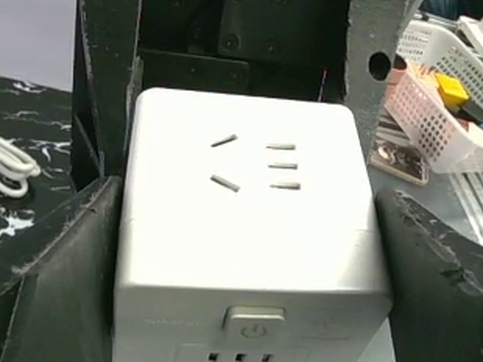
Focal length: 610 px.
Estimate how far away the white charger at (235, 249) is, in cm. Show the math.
Actual size ≈ 5.6 cm
Opposite edges: (120, 246), (382, 254)
Size in pixels = √((382 - 120)² + (254 - 246)²) = 262 px
Distance = focal length × actual size / size in pixels = 610 × 5.6 / 262 = 13.0 cm
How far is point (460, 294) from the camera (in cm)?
8.9
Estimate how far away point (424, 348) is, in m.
0.107
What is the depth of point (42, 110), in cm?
78.3
